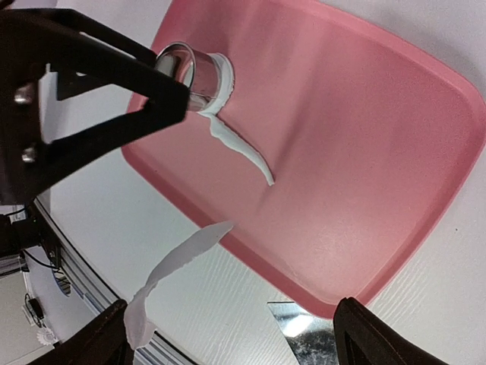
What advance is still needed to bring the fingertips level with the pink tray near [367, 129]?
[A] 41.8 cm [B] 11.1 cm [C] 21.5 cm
[B]
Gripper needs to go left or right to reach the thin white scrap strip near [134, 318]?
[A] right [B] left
[B]
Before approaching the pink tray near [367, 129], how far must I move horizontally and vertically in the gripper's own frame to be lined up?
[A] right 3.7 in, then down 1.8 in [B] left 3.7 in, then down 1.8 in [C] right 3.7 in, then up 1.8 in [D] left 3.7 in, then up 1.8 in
[C]
